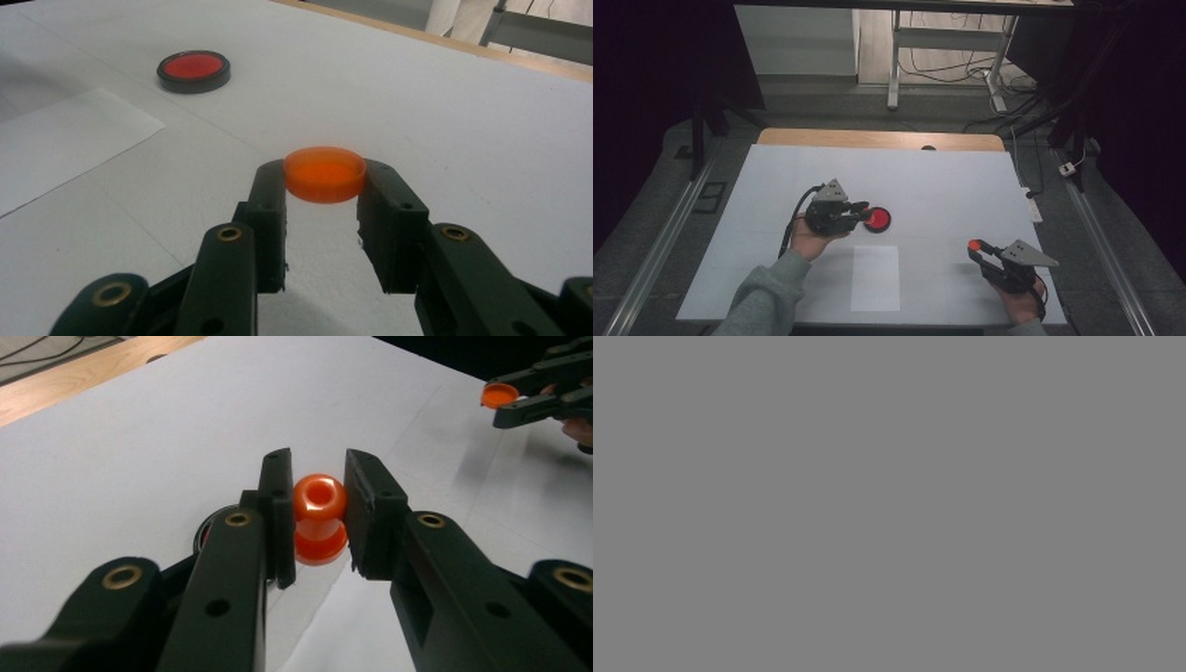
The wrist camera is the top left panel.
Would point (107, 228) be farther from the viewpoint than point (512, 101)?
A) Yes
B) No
B)
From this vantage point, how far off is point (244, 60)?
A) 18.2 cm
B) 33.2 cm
B)
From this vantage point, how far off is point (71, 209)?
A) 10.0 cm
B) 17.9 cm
B)
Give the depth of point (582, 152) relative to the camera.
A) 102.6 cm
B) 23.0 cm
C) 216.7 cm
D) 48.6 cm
B)
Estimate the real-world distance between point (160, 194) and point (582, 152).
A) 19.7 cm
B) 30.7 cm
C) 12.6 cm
B)
